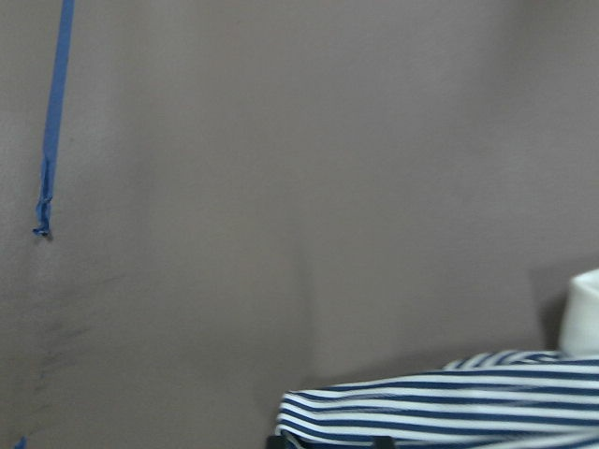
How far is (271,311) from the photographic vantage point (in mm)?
254

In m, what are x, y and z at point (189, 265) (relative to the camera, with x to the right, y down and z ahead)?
(-0.067, 0.023, 0.265)

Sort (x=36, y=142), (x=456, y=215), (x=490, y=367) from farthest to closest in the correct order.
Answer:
(x=36, y=142)
(x=456, y=215)
(x=490, y=367)

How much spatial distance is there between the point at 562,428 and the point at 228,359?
0.563 ft

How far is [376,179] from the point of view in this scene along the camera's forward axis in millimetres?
280

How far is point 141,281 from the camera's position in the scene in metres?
0.263

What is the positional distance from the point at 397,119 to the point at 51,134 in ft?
0.774

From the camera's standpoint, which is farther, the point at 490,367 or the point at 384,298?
the point at 384,298

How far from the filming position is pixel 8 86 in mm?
312

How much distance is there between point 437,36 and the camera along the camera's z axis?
12.41 inches

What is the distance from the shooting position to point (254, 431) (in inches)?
9.20

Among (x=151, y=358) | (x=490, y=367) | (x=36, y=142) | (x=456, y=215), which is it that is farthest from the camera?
(x=36, y=142)

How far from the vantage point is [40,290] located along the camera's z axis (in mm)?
262

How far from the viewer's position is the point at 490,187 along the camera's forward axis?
10.87 inches

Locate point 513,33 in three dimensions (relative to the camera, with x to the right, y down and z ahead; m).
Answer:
(0.154, -0.140, 0.314)

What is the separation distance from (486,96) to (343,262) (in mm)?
153

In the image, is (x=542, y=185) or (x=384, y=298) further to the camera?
(x=542, y=185)

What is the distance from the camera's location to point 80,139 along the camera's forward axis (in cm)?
29.6

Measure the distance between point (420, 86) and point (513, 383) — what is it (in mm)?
197

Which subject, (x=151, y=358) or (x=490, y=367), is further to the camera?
(x=151, y=358)

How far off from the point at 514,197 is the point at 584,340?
0.092 m

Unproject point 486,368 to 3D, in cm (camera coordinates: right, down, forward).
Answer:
(9.6, 7.3, 22.4)

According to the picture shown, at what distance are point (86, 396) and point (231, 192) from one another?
0.472ft
